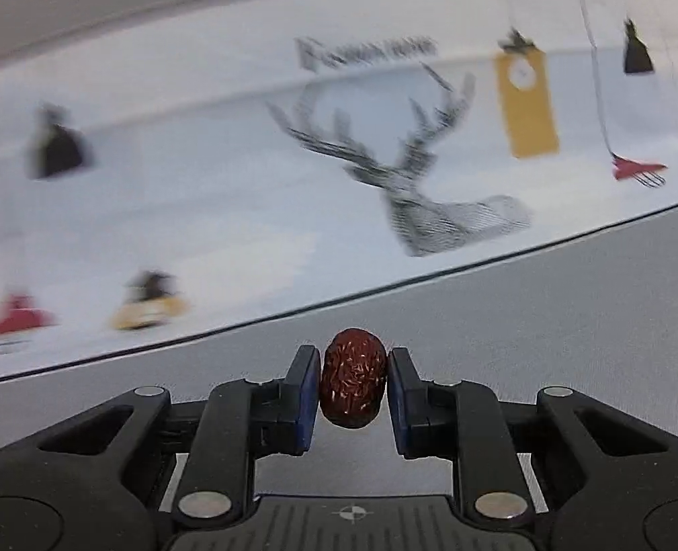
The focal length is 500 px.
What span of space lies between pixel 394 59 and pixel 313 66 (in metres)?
0.074

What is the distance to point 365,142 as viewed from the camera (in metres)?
0.437

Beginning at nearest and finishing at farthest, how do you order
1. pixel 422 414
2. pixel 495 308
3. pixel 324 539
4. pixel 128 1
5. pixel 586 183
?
pixel 324 539 < pixel 422 414 < pixel 495 308 < pixel 128 1 < pixel 586 183

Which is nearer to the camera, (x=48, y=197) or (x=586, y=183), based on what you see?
(x=48, y=197)

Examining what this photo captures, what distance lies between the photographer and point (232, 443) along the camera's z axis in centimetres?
7.6

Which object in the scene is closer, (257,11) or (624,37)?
(257,11)

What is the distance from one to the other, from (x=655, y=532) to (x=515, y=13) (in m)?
0.499

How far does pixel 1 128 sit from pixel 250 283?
28.0 cm

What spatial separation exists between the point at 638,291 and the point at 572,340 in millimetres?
75

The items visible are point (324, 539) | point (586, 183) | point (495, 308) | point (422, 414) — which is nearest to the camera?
point (324, 539)

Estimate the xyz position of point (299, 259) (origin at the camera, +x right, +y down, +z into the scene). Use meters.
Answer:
(-0.031, -0.012, 0.392)

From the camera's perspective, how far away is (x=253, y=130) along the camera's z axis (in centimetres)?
41.8

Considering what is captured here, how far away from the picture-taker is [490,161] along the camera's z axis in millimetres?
453

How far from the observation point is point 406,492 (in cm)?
22.3

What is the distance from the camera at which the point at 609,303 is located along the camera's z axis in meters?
0.306

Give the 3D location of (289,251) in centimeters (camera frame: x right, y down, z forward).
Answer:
(-3.9, -1.9, 40.1)

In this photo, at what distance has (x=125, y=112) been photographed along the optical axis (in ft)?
1.284

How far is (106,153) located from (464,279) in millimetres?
316

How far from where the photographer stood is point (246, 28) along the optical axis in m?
0.392

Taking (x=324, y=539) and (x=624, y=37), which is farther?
(x=624, y=37)

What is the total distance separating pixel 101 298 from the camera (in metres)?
0.380

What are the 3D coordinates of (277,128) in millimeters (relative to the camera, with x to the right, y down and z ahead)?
(-54, -128, 421)

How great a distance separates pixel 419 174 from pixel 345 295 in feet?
0.506
